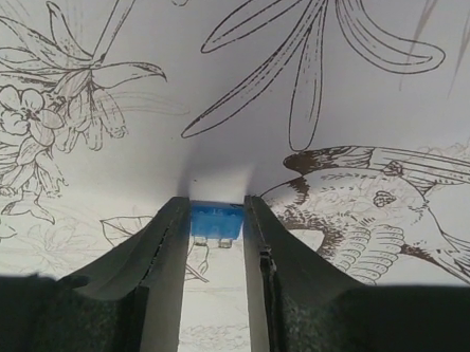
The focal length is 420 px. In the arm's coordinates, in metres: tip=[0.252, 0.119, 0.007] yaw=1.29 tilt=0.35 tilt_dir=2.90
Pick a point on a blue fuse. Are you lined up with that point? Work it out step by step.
Blue fuse: pixel (215, 220)
Going straight down, the gripper lands at: (204, 205)
Error right in the image: about 0.004 m
Error up in the image: about -0.005 m
Image right, in the arm's axes = (cos(yaw), sin(yaw)) = (cos(1.29), sin(1.29)) = (0.277, 0.961)
Image up, in the arm's axes = (-sin(yaw), cos(yaw)) = (-0.961, 0.277)
Move = error right * image right + error up * image up = 0.004 * (0.277, 0.961) + (-0.005) * (-0.961, 0.277) = (0.006, 0.002) m
New position = tip + move = (0.252, 0.119) + (0.006, 0.002) = (0.258, 0.121) m
Distance to move = sqrt(0.006^2 + 0.002^2) = 0.006 m
Lined up (within 0.02 m)? 0.006 < 0.02, so yes
